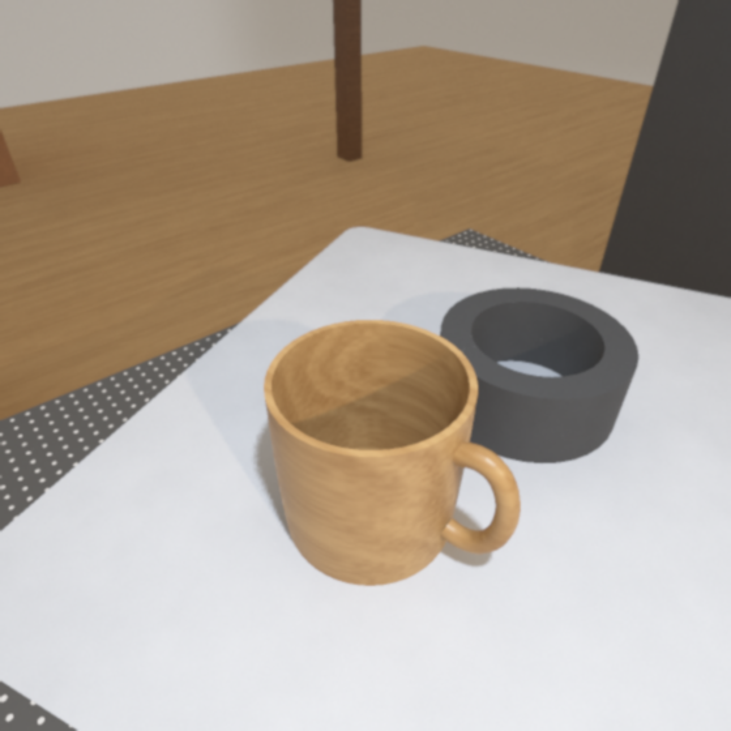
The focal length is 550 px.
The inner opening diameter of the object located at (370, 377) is 8.2 centimetres.
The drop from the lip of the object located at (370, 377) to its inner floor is 8.3 centimetres.
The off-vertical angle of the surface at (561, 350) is 0°.
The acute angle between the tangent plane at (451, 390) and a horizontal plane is 90°.
